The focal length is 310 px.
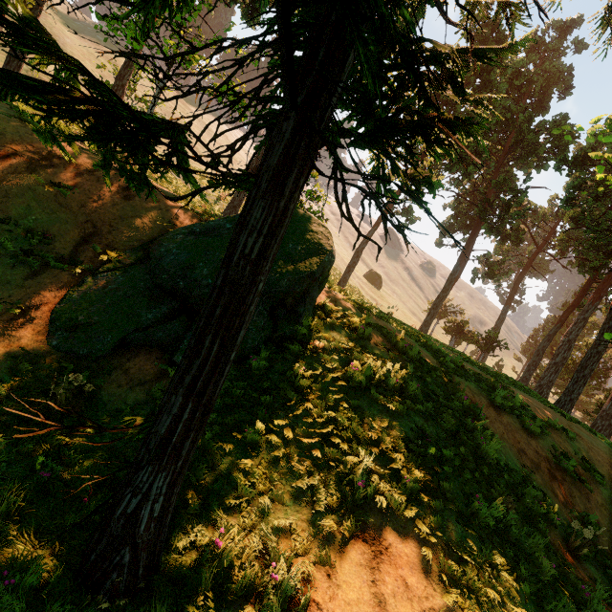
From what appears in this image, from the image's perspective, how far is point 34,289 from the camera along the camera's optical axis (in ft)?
19.6

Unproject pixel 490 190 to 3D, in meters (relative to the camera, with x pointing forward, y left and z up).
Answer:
(27.48, -16.53, 10.35)

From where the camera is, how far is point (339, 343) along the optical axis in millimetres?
7562

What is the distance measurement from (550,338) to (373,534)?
34.5m

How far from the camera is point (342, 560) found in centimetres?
373

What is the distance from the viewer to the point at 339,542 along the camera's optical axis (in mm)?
3932

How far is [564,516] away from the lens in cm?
809

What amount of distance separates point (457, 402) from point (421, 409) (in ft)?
7.15

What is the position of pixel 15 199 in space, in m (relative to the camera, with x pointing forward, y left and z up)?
(6.44, 6.11, 2.24)

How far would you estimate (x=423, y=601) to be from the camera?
11.5ft

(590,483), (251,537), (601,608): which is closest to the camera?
(251,537)

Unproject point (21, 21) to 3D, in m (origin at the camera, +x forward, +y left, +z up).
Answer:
(2.94, 2.73, 2.73)

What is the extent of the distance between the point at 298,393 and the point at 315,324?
2157 millimetres

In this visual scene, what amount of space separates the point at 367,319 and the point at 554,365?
2468 cm

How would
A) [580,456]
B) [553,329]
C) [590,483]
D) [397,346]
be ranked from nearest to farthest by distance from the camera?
[397,346] < [590,483] < [580,456] < [553,329]

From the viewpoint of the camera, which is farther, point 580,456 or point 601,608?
point 580,456

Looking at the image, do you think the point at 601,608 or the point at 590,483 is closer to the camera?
the point at 601,608

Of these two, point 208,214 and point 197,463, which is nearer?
point 197,463

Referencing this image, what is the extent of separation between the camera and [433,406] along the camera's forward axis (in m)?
6.87

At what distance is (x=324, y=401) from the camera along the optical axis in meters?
6.06

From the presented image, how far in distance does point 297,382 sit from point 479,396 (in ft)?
24.1

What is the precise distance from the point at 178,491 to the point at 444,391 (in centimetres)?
730

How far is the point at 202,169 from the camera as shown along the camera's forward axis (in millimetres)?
34500
